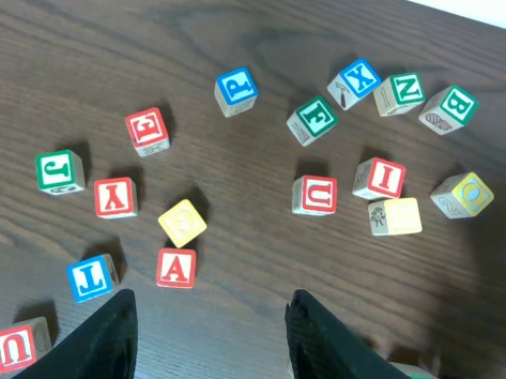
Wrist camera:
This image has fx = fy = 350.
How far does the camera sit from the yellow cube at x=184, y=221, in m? Approx. 0.286 meters.
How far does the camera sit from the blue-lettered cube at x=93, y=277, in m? Approx. 0.275 meters.
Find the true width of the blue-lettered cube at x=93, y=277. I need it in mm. Approx. 34 millimeters.
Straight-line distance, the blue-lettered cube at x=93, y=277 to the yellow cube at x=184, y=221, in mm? Approx. 84 millimeters.
